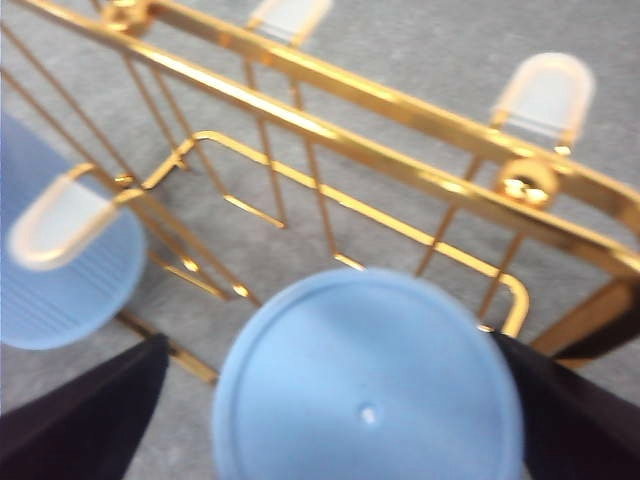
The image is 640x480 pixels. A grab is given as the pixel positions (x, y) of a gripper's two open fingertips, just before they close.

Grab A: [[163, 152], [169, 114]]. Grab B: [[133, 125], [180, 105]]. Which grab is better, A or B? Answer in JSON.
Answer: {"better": "B", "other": "slips"}

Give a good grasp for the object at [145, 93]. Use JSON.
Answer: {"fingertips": [[139, 125], [175, 107]]}

